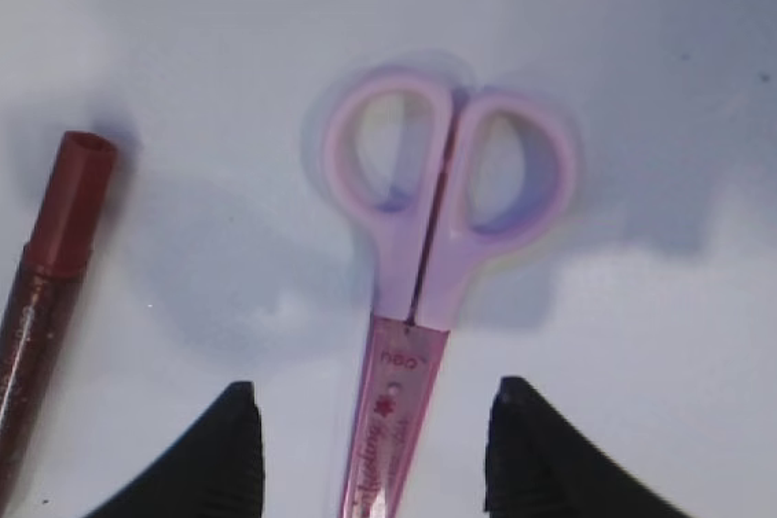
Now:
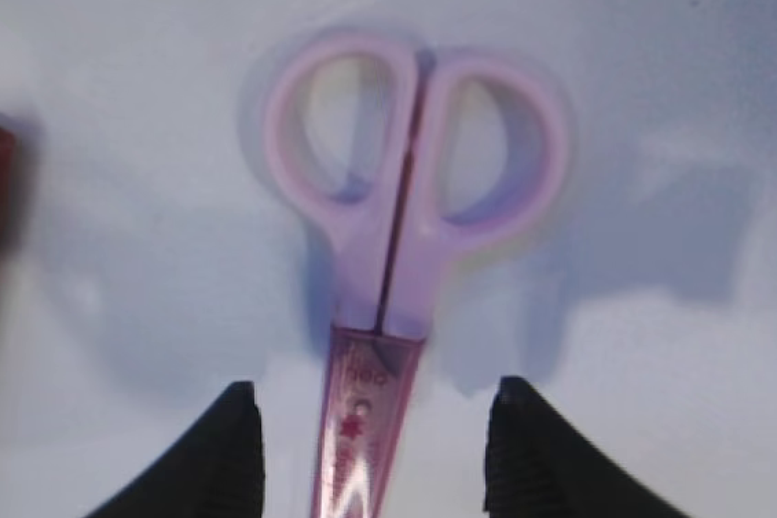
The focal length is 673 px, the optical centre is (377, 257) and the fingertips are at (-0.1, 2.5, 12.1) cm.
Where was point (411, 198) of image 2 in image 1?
[443, 209]
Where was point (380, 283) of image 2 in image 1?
[414, 280]
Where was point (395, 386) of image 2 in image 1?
[423, 370]
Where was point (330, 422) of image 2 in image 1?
[366, 400]
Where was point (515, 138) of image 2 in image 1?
[532, 163]
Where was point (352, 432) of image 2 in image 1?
[384, 410]
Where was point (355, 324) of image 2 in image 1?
[391, 315]
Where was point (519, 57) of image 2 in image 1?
[537, 96]
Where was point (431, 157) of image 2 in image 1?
[461, 176]
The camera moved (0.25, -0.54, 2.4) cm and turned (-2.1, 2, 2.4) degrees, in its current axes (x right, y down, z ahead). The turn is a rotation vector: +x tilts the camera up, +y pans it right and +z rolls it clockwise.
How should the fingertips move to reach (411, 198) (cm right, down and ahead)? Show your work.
Same point in image 1: (443, 209)
Lens distortion: small
Corrected for the turn = (443, 209) rotated by (2.1, -2, -2.4) degrees = (417, 182)
Parallax in y = 182 - 198 = -16 px
Pixels from centre = 182 - 257 = -75 px
Depth = (focal length * move down - pixels from centre * move ahead) / parallax = (673 * (-0.54) - (-75) * 2.4) / (-16) = (-363.42 - (-180)) / (-16) = -183.42 / (-16) = 11.5 cm
Right of the camera = (x - centre x) * depth / focal length = (411 - 377) * 11.5 / 673 = 0.6 cm
Down from the camera = (y - centre y) * depth / focal length = (198 - 257) * 11.5 / 673 = -1.0 cm
Offset = (right, down, depth) - fingertips = (0.6, -1.0, 11.5) - (-0.1, 2.5, 12.1) = (0.7, -3.5, -0.6) cm
Between the fingers? no
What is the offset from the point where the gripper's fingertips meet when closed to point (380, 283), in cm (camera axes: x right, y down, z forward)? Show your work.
Same point in image 1: (414, 280)
Lens distortion: small
Corrected for the turn = (414, 280) rotated by (2.1, -2, -2.4) degrees = (391, 254)
Parallax in y = 254 - 283 = -29 px
Pixels from centre = 254 - 257 = -3 px
Depth = (focal length * move down - pixels from centre * move ahead) / parallax = (673 * (-0.54) - (-3) * 2.4) / (-29) = (-363.42 - (-7.2)) / (-29) = -356.22 / (-29) = 12.3 cm
Right of the camera = (x - centre x) * depth / focal length = (380 - 377) * 12.3 / 673 = 0.1 cm
Down from the camera = (y - centre y) * depth / focal length = (283 - 257) * 12.3 / 673 = 0.5 cm
Offset = (right, down, depth) - fingertips = (0.1, 0.5, 12.3) - (-0.1, 2.5, 12.1) = (0.2, -2.0, 0.2) cm
Between the fingers? no
